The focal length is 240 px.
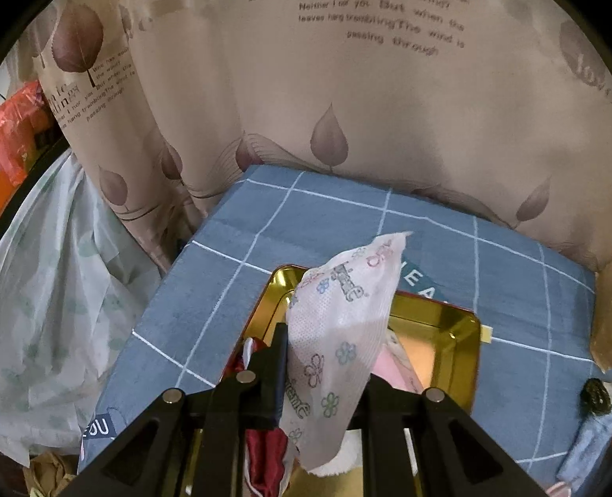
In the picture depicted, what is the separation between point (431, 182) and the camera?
0.860ft

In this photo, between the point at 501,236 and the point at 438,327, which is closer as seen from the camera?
the point at 438,327

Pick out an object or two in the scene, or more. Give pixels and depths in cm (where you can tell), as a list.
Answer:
- leaf-printed curtain (385, 112): 21.5 cm
- gold tin box (456, 340): 17.0 cm
- white flower-printed packet (342, 328)

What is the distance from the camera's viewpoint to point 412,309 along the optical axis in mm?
180

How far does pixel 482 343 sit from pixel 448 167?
0.19 metres

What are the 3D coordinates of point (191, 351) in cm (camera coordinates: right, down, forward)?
(-10.8, 9.5, 19.5)

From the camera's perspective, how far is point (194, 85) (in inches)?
9.36

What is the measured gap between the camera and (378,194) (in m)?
0.29

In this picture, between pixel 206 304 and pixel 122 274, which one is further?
pixel 122 274

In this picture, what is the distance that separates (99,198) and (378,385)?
0.59m

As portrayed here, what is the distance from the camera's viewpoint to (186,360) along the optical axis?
7.46 inches

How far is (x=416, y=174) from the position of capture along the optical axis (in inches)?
10.32

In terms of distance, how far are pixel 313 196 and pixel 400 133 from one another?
133mm

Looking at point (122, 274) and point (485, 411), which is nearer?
point (485, 411)

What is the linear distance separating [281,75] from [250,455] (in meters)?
0.34

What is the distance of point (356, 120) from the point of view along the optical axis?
0.24m

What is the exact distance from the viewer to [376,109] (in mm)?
217

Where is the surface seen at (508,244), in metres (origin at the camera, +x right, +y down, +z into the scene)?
(0.265, -0.010, 0.235)
